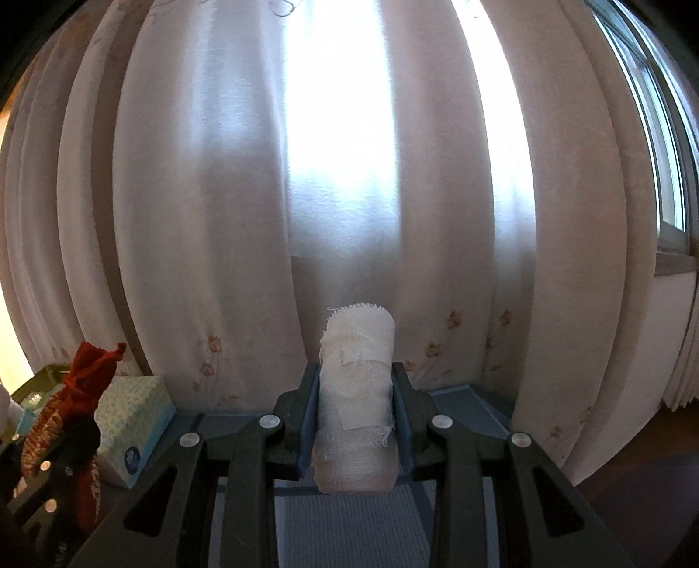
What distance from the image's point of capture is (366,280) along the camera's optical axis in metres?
0.25

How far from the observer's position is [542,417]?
172 millimetres

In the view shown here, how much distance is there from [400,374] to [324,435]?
0.04 meters

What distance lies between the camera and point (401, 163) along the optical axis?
0.691 feet

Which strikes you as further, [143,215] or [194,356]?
[194,356]

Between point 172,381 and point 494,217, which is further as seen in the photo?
point 172,381

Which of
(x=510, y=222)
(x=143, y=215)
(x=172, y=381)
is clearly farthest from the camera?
(x=172, y=381)

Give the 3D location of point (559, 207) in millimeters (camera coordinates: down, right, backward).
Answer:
(-65, 143, -136)

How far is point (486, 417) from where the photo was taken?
0.797 ft

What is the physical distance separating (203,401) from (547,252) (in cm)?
38.1

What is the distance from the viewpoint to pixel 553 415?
16.4 cm

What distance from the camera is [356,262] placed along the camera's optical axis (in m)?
0.25

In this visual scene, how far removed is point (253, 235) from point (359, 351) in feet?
0.52

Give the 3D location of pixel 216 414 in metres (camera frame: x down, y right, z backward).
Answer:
(0.135, -0.162, -0.269)

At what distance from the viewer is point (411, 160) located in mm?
208

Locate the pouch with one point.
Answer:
(83, 385)

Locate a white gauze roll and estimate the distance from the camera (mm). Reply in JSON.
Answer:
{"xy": [356, 393], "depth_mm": 97}

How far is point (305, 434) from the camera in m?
0.08

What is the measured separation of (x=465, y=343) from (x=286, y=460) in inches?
10.34
